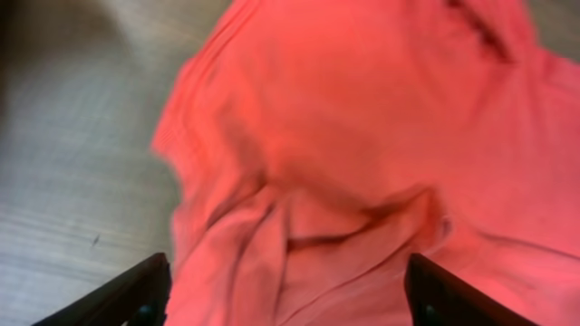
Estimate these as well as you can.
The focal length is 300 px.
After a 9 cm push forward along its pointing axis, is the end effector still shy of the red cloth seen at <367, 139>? Yes
